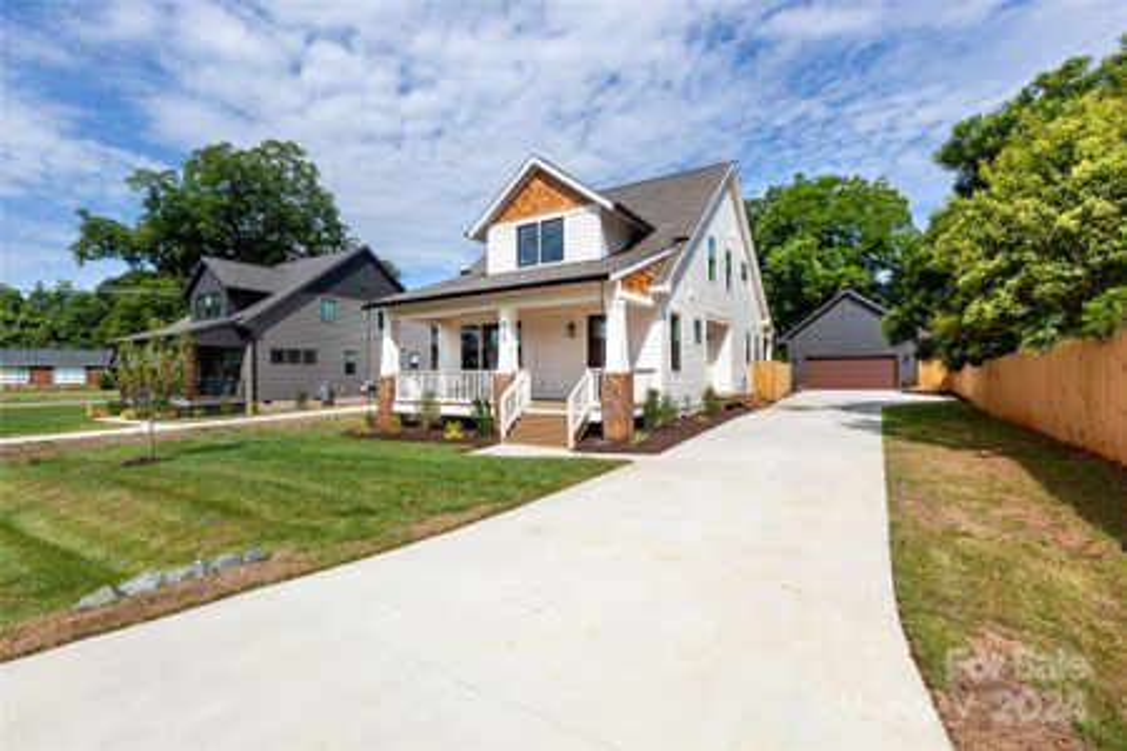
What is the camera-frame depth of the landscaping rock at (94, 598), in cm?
409.2
